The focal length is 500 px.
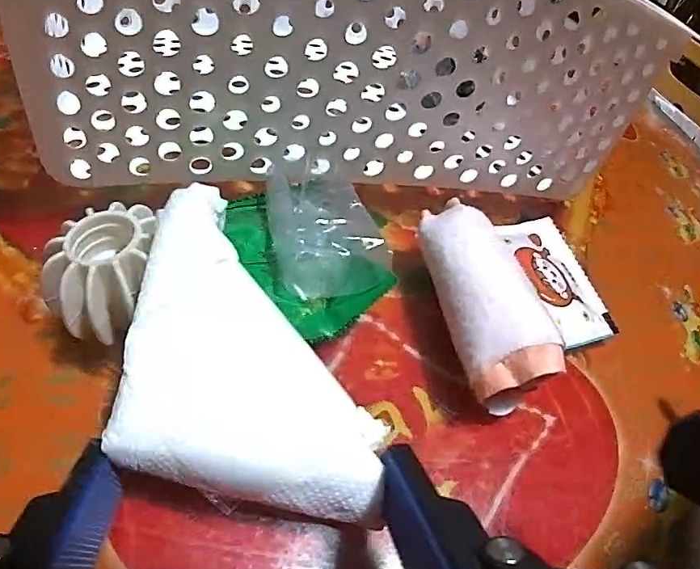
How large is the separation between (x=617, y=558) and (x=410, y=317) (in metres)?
0.117

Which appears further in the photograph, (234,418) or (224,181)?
(224,181)

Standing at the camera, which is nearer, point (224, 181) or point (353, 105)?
point (353, 105)

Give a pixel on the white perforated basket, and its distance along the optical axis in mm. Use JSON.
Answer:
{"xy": [304, 63], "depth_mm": 150}

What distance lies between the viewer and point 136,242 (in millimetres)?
126

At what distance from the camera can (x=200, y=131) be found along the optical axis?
0.167 m

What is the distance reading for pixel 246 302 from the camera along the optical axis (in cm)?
11.3

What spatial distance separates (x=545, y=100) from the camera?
7.23 inches

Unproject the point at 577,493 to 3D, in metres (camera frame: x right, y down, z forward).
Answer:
(0.081, 0.068, 0.148)

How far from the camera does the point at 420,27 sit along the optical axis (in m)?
0.147

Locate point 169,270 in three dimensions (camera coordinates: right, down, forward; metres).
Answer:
(-0.042, -0.004, 0.111)

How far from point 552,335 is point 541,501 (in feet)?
0.175

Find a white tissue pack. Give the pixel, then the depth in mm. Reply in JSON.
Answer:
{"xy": [231, 370], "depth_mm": 103}

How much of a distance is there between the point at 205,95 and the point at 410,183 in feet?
0.315

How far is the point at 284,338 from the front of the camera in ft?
0.372

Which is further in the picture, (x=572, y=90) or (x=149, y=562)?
(x=572, y=90)

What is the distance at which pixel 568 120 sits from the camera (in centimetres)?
19.8

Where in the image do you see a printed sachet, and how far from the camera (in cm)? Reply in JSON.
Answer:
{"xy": [562, 289], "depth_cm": 19.8}

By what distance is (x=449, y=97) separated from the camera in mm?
174

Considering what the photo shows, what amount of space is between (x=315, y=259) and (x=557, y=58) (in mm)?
122
